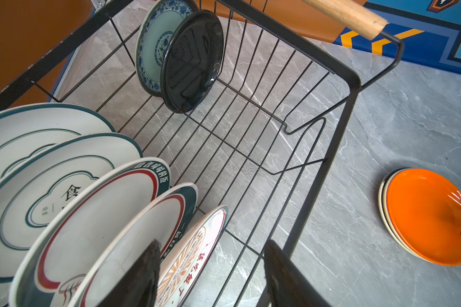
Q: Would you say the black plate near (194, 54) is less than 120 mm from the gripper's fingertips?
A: No.
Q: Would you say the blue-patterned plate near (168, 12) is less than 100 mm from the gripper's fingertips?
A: No.
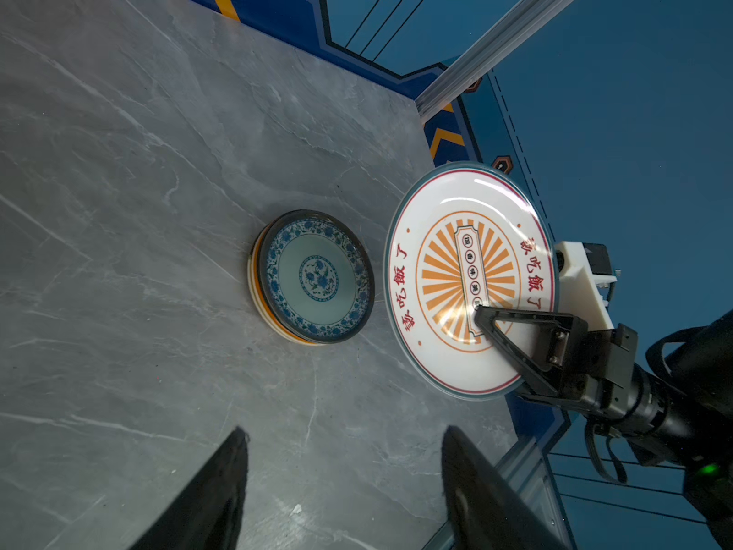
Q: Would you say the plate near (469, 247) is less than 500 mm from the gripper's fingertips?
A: Yes.
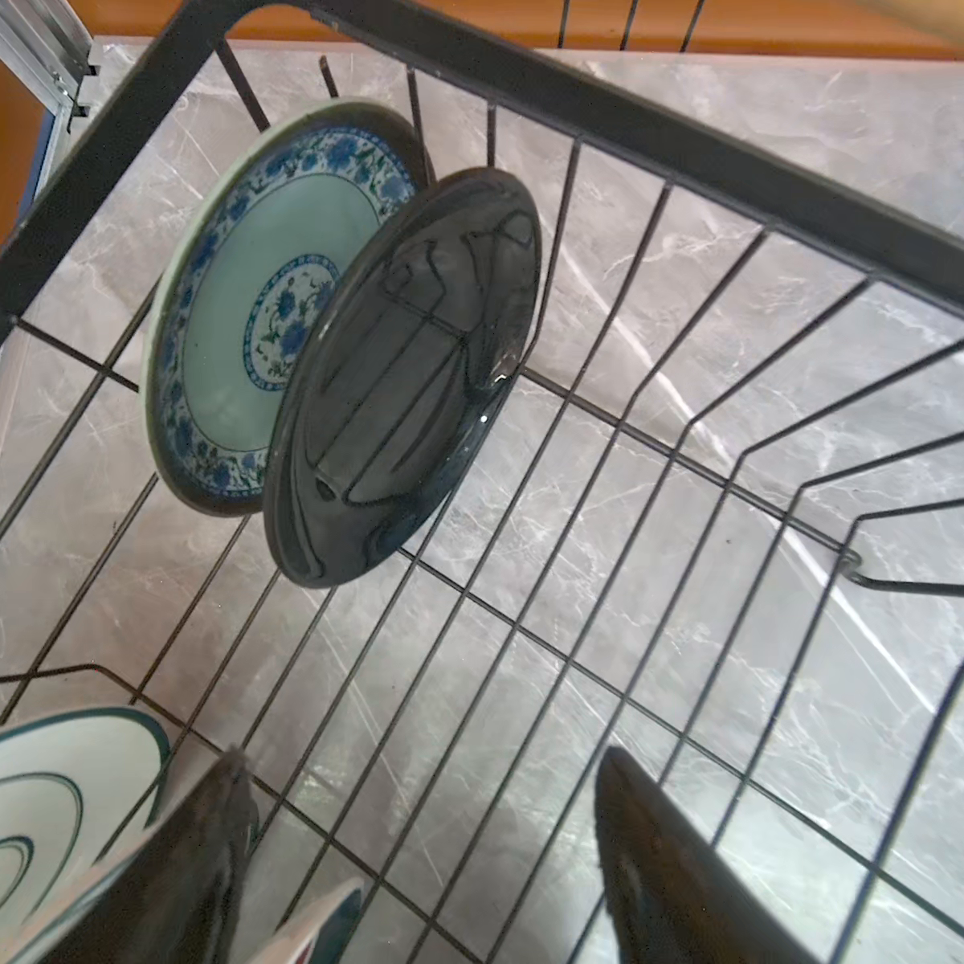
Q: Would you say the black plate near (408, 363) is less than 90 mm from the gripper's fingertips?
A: No.
